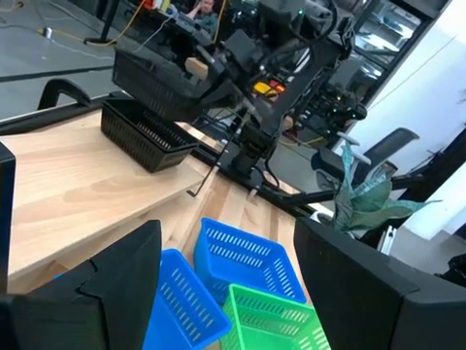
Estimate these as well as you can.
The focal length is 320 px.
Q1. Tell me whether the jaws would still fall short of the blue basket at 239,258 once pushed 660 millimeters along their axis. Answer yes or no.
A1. No.

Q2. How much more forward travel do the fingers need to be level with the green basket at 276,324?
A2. 234 millimeters.

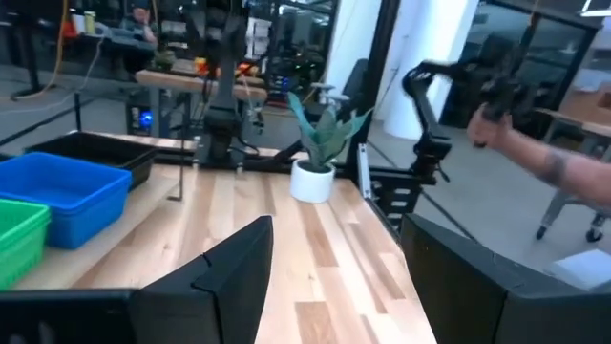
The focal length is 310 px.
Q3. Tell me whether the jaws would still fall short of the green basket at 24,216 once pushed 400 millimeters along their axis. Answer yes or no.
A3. No.

